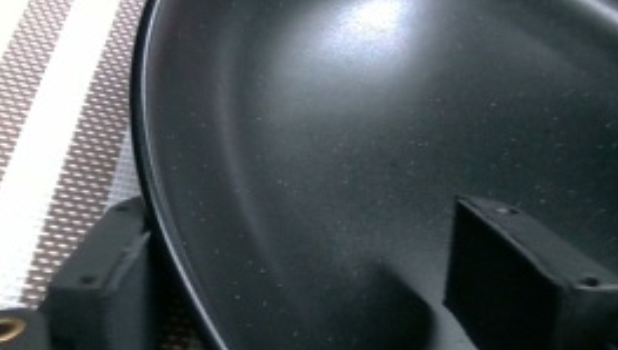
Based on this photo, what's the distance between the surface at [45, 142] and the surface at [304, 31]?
Approximately 3.0 in.
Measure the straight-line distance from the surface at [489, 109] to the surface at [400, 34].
Approximately 1.4 in.
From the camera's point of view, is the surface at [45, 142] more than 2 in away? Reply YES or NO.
YES.
